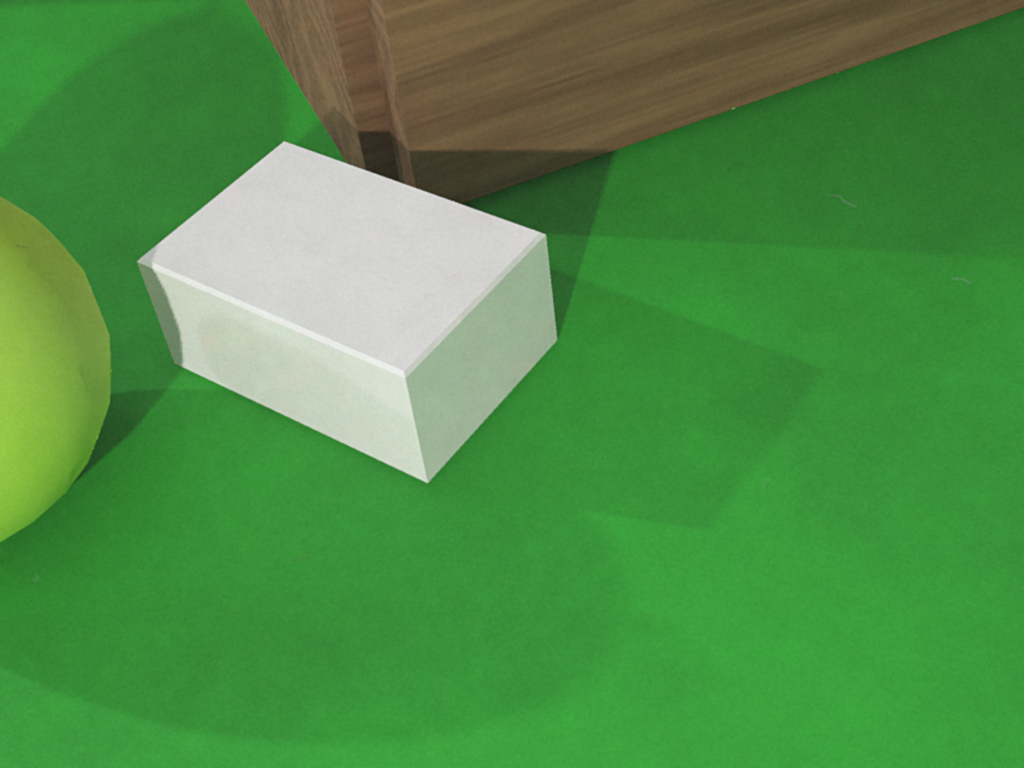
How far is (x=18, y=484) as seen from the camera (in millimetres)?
256

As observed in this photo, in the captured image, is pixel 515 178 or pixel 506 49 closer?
pixel 506 49

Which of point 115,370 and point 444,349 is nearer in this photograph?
point 444,349

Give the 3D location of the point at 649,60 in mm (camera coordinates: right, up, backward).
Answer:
(33, 77, -340)

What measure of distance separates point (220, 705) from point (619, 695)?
7.0cm

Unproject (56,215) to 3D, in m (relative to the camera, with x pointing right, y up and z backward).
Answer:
(-0.115, 0.043, -0.362)

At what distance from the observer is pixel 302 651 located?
260mm

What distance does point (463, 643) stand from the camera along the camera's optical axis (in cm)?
25.8

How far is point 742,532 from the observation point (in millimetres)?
269

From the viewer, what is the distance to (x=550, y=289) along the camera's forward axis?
0.982 feet

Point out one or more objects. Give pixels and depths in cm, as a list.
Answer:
- box [355,305]: 27.9 cm

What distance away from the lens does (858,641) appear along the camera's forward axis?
250mm

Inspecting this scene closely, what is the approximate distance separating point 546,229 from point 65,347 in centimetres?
12.3

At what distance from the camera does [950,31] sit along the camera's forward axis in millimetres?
374

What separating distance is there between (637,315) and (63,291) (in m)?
0.121

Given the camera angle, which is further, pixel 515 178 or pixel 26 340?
pixel 515 178

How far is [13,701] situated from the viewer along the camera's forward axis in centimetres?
25.9

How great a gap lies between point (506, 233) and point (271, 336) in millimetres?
51
